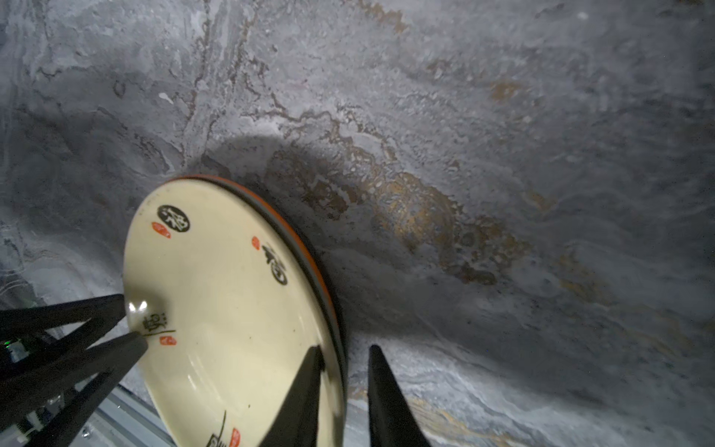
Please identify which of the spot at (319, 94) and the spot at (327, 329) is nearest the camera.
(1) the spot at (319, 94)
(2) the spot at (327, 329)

(2)

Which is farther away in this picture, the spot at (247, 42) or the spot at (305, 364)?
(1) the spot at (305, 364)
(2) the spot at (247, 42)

(2)

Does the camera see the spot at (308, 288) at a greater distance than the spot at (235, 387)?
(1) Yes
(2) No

(2)

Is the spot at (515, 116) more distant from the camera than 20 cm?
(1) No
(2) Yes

(1)

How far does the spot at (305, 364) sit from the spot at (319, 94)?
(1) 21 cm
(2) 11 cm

(2)

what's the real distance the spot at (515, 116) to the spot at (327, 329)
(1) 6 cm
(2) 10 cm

(2)

